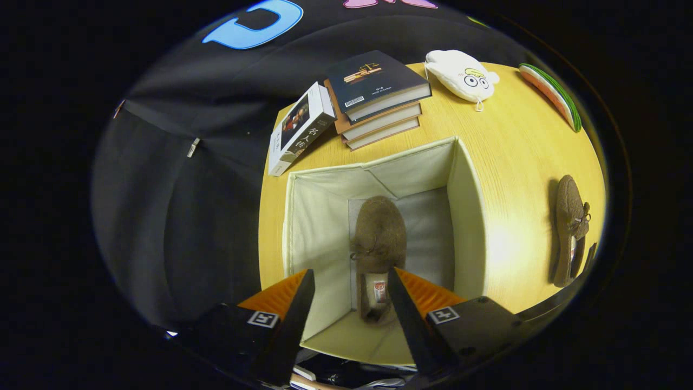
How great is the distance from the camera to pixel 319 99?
32.1 centimetres

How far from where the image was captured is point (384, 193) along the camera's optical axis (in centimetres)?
29.1

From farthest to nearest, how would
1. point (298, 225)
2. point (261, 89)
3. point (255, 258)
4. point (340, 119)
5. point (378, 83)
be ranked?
1. point (255, 258)
2. point (261, 89)
3. point (340, 119)
4. point (378, 83)
5. point (298, 225)

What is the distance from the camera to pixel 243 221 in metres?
0.811

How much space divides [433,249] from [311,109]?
16.24 inches

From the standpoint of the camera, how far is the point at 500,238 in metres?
0.217

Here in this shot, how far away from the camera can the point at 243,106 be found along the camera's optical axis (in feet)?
1.873

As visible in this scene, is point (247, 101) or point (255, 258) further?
point (255, 258)

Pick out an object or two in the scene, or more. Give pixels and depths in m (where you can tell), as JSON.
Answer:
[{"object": "white book", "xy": [300, 127], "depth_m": 0.361}, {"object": "yellow wooden table", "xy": [520, 146]}, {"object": "open cream fabric storage box", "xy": [468, 216], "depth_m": 0.154}, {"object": "white cartoon pouch", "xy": [463, 76]}]

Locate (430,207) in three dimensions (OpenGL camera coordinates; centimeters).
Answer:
(13.7, -1.0, -29.2)

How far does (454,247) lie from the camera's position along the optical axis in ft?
0.833

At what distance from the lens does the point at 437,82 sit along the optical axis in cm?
33.3

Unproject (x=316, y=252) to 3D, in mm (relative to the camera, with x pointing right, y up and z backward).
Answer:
(-51, -82, -240)

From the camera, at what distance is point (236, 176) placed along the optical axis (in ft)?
2.723

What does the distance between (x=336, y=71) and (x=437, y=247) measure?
50.7 centimetres

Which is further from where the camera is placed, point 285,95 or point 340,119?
point 285,95

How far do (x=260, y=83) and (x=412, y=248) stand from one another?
2.660ft

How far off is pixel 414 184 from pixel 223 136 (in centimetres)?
94.6
